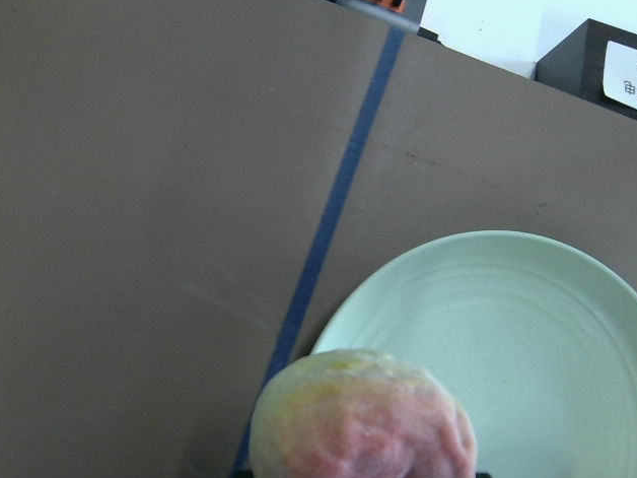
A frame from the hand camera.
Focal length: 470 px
<question>In this image, is the plate near <522, 331> over 4.6 in away from the camera? (yes/no)</question>
<answer>yes</answer>
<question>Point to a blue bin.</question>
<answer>The camera can't see the blue bin from here.</answer>
<question>what depth is pixel <467, 90> at
Tell me briefly.</question>
<answer>The camera's distance to pixel <467, 90> comes out to 11.8 in.</answer>
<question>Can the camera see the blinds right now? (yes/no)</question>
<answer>no</answer>
<question>What's the depth to pixel <614, 455>? Tell me briefly.</question>
<answer>The depth of pixel <614, 455> is 10.6 in.</answer>
